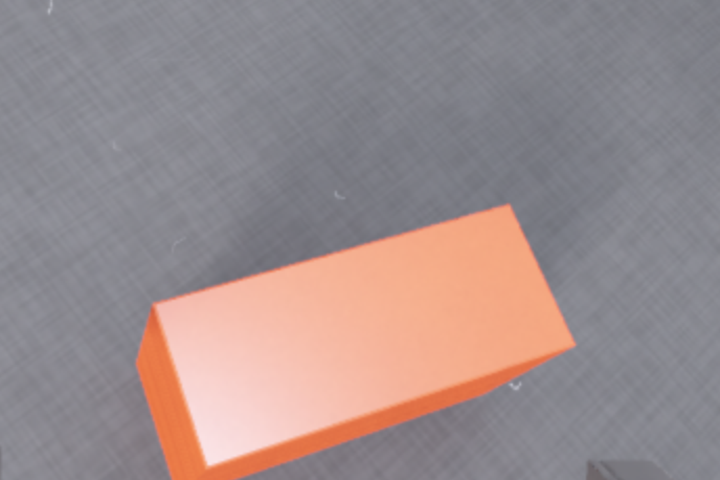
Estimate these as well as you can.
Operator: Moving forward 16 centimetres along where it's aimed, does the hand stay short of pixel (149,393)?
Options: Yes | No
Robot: No
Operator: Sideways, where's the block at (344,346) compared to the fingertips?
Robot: Right: 1.4 centimetres
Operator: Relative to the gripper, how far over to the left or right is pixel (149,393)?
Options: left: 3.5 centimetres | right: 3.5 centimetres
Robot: left: 3.5 centimetres
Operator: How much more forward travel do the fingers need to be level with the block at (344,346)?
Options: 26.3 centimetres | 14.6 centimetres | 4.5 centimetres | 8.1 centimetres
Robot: 4.5 centimetres
